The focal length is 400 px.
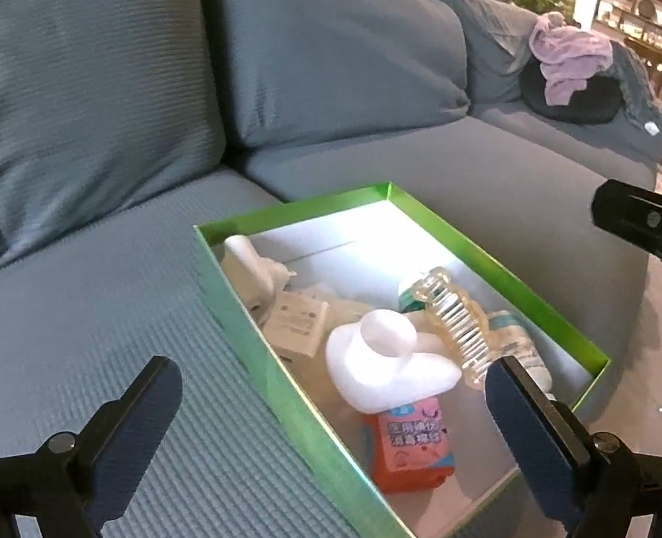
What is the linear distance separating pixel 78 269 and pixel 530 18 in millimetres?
1356

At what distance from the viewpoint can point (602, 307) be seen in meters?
0.393

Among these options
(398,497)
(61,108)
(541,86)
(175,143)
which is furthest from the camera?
(541,86)

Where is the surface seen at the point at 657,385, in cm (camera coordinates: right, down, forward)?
(35.5, 13.5, 31.0)

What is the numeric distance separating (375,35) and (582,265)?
49.1 cm

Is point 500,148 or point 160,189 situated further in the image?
point 500,148

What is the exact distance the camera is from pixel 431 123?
0.751 metres

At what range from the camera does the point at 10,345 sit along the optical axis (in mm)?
270

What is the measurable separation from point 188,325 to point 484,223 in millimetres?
384

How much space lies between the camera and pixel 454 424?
0.267 metres

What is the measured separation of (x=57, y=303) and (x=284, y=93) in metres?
0.405

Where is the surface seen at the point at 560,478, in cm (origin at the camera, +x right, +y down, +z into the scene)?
(5.0, 4.7, 6.7)

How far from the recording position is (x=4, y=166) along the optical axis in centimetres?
27.6

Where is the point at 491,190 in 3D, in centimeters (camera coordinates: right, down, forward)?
(24.6, -11.8, 56.4)

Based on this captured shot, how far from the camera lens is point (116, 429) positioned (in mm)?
74

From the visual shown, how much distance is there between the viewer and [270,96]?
1.680ft

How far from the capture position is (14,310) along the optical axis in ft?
0.978

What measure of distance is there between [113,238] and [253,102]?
264 mm

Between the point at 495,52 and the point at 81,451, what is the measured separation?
117.1 centimetres

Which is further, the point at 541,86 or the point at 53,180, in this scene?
the point at 541,86

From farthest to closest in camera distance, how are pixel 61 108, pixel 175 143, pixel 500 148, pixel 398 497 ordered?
pixel 500 148
pixel 175 143
pixel 61 108
pixel 398 497

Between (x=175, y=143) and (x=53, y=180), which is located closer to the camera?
(x=53, y=180)

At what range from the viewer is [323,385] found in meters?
0.269
